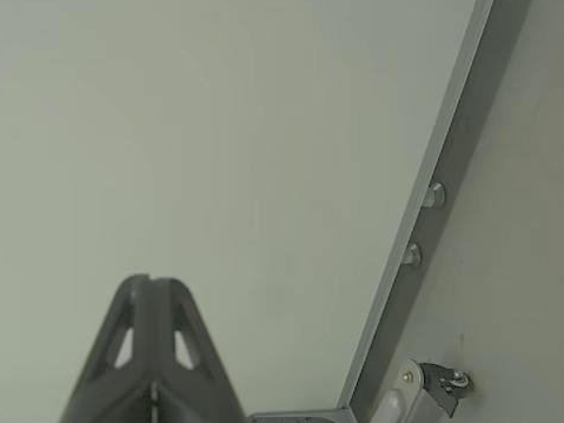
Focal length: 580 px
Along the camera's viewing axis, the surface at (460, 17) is 69.4 centimetres out.
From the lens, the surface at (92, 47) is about 58.8 centimetres away.
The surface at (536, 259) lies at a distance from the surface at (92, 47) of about 53.9 centimetres.
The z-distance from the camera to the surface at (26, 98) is 59.2 centimetres.
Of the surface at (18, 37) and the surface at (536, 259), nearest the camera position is the surface at (18, 37).
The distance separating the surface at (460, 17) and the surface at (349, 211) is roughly 25.2 centimetres.
